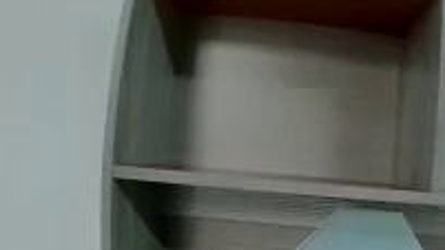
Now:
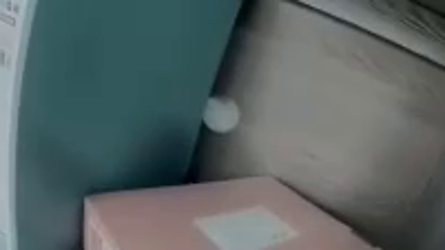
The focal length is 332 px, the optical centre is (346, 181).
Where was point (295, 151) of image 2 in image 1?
out of view
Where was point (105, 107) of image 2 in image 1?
out of view
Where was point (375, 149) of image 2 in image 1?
out of view
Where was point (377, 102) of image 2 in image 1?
out of view
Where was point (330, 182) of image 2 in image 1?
out of view
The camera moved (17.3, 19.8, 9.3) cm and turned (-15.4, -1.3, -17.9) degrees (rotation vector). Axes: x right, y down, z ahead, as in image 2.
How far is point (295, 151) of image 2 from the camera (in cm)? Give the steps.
Same point in image 1: out of view, so can't triangulate
Depth ~ 43.8 cm
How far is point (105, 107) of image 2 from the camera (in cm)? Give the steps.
Same point in image 1: out of view, so can't triangulate
Depth ~ 22.4 cm
